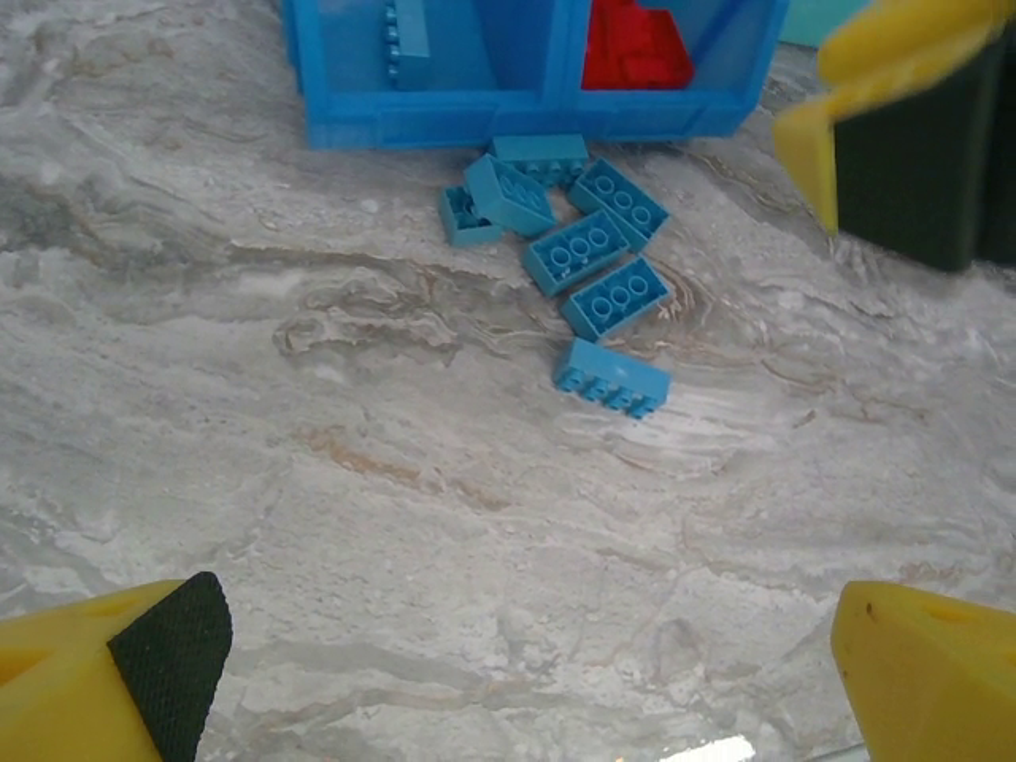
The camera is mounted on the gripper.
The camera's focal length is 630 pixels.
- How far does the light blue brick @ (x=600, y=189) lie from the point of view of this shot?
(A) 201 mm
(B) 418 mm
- B
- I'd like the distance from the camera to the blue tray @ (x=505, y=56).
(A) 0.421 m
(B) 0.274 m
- A
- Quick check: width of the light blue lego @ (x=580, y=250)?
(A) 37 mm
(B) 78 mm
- A
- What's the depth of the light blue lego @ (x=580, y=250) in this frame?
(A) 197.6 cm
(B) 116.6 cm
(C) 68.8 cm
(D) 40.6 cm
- D
